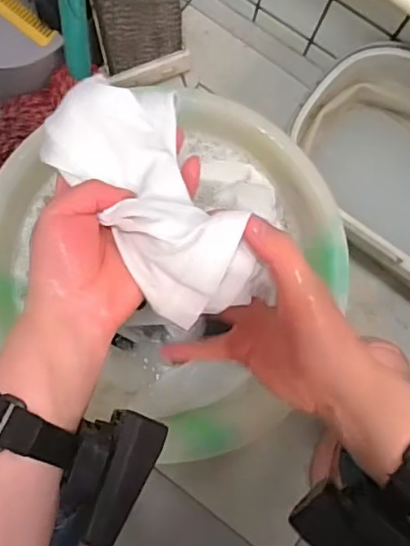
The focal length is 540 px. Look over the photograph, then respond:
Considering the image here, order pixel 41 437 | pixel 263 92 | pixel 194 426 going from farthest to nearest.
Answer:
pixel 263 92, pixel 194 426, pixel 41 437

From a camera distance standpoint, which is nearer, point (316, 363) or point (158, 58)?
point (316, 363)

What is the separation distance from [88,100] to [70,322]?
0.148 metres

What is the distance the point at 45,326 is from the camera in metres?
0.289

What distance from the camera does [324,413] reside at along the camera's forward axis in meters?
0.316

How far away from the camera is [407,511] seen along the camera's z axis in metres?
0.288

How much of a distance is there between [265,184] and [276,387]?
1.371ft

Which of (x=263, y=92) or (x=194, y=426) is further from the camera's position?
(x=263, y=92)

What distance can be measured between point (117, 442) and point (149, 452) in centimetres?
2.0

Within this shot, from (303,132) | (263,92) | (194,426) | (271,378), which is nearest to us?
(271,378)

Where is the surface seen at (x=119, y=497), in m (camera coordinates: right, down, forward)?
(-0.045, 0.119, 0.284)

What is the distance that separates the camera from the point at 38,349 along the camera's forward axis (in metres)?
0.285

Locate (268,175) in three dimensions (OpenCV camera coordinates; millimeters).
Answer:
(81, -127, 713)

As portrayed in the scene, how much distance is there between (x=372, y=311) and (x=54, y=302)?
1.968ft

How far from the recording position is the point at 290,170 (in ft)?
2.285

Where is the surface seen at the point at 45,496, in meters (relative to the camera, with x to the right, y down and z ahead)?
(-0.083, 0.117, 0.277)

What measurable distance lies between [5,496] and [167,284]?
0.453ft

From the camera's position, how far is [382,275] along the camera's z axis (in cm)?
79.4

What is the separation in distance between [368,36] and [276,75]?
13.8 cm

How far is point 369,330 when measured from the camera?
802 mm

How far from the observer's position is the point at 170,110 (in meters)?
0.350

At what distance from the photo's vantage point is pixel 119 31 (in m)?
0.718

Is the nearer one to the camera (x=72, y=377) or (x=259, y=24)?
(x=72, y=377)
